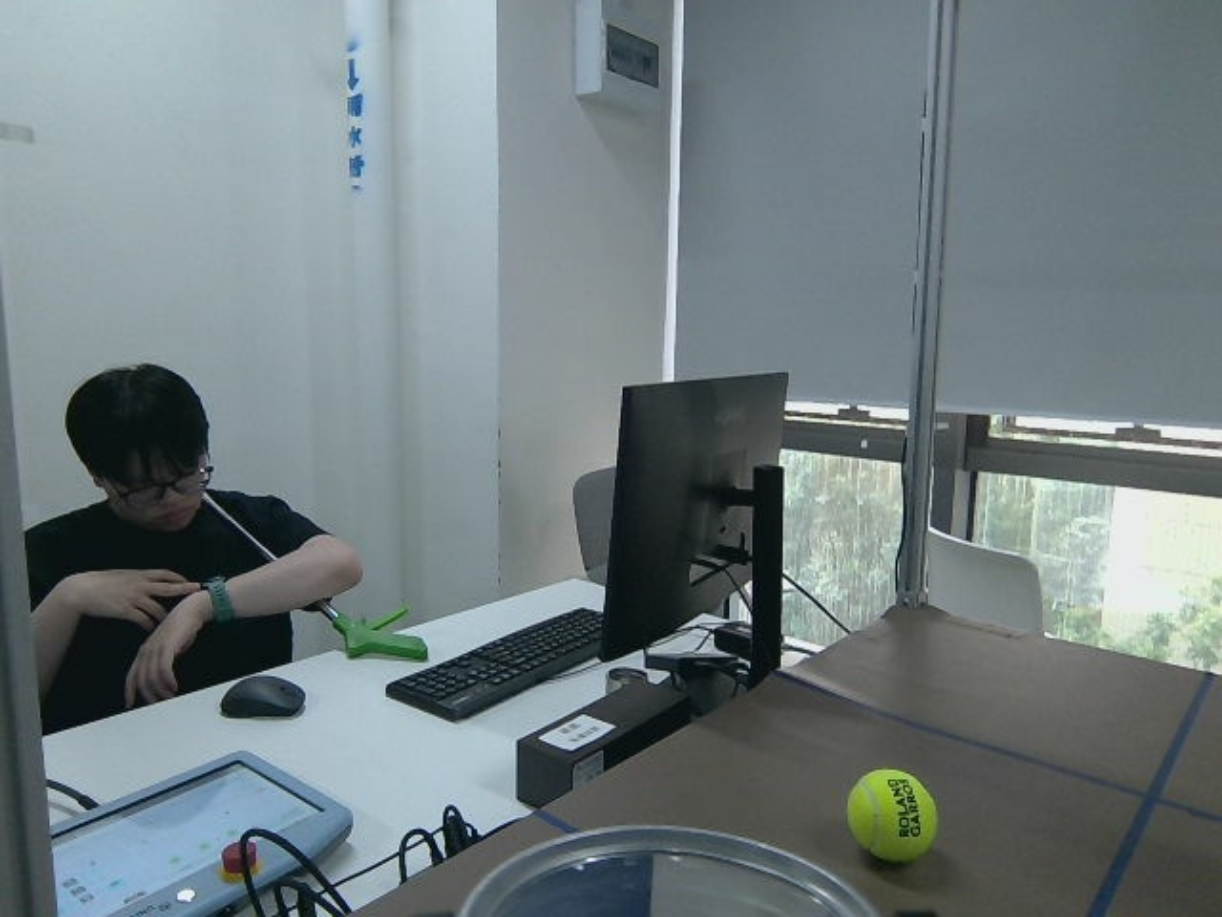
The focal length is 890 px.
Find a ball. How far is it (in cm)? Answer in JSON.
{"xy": [892, 812], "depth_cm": 67.9}
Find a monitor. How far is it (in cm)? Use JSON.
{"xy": [697, 438], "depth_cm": 114.0}
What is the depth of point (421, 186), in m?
2.474
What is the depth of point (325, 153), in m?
2.584
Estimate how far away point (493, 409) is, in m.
2.410
